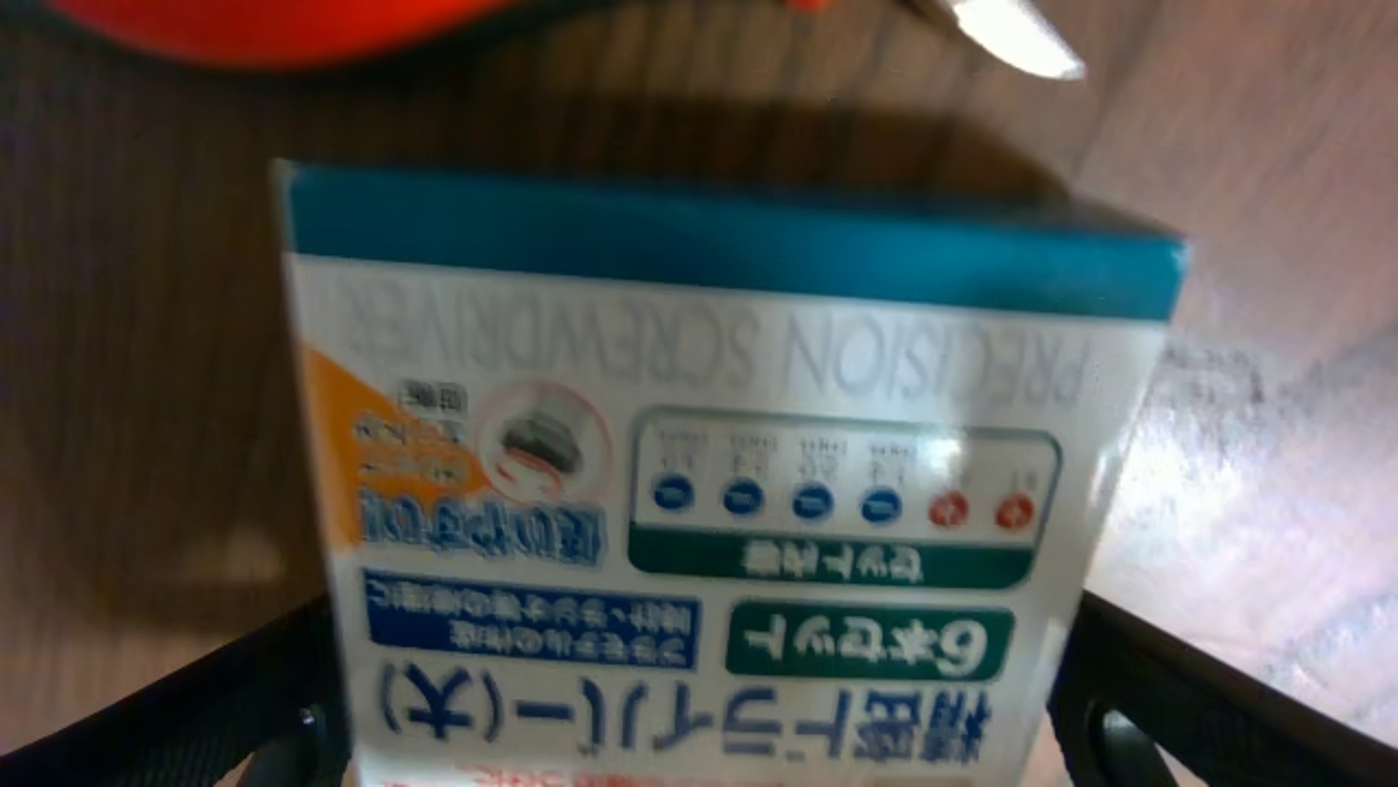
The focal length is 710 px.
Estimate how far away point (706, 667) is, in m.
0.07
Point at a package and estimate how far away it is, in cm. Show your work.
Location: (721, 425)
Edges: (315, 474), (1102, 520)
Apparent span = √((1102 - 315)² + (520 - 474)²) = 788 px
True span ≈ 7.4 cm
Distance = focal length × true span / apparent span = 710 × 7.4 / 788 = 6.7 cm
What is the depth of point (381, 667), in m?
0.07
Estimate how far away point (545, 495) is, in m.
0.07
